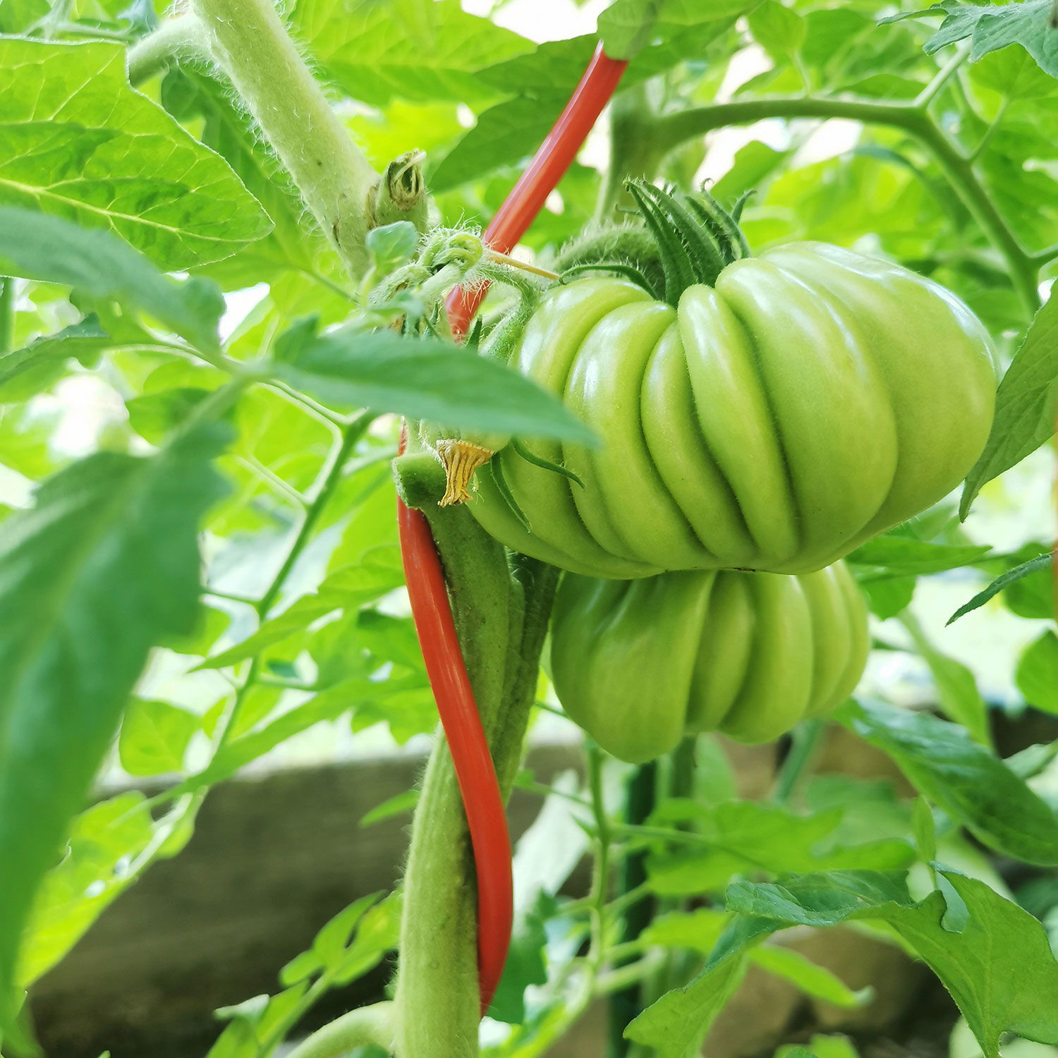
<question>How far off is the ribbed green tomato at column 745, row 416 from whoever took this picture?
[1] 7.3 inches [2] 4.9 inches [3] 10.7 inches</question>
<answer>[3]</answer>
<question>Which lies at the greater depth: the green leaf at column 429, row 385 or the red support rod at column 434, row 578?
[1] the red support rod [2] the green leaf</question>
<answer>[1]</answer>
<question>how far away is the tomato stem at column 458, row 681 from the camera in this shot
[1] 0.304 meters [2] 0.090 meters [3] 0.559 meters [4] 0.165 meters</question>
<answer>[1]</answer>
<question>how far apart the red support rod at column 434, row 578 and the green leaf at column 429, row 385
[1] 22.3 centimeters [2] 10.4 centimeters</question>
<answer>[2]</answer>
